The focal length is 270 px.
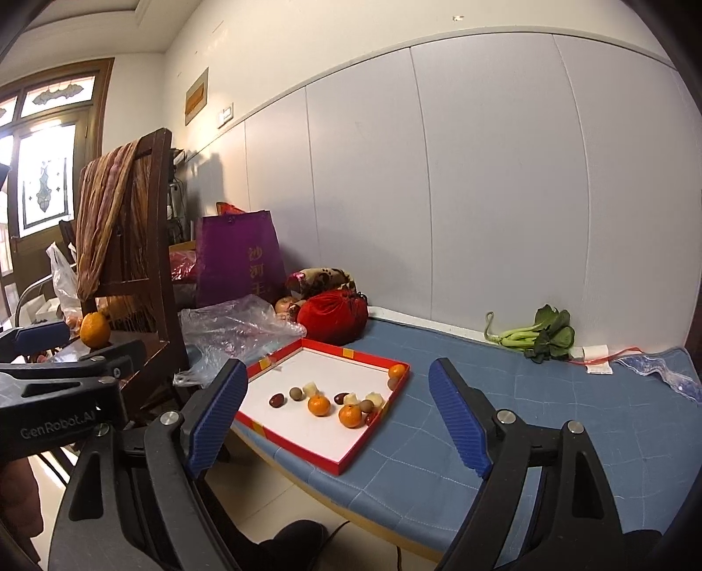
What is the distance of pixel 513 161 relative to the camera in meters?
0.44

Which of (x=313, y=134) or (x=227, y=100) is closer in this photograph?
(x=313, y=134)

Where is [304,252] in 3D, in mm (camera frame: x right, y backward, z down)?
(-114, -946, -121)

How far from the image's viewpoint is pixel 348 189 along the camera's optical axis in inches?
29.63

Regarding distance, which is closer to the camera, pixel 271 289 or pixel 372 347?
pixel 372 347

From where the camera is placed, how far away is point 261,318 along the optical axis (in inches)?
24.99

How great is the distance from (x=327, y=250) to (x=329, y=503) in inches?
28.36

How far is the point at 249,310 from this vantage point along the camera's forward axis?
665 millimetres

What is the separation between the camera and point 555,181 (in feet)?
1.30

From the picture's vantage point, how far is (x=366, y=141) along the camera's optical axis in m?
0.67

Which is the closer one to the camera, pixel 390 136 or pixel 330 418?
pixel 330 418

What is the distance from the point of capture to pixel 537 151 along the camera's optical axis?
39.9 cm

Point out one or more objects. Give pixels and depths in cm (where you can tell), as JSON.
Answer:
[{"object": "fruits", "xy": [319, 405], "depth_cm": 38.7}, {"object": "red-rimmed white cardboard tray", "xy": [351, 455], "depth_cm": 29.9}, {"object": "clear plastic bag", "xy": [233, 327]}, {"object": "purple woven shopping bag", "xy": [238, 260], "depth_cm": 68.6}]

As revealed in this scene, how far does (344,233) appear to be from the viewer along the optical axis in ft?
2.65

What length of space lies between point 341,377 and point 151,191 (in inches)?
22.52

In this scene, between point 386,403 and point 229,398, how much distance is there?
1.111 feet

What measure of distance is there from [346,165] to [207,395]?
2.497 feet

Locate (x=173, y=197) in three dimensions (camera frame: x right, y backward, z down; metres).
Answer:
(-0.960, -1.309, -0.525)
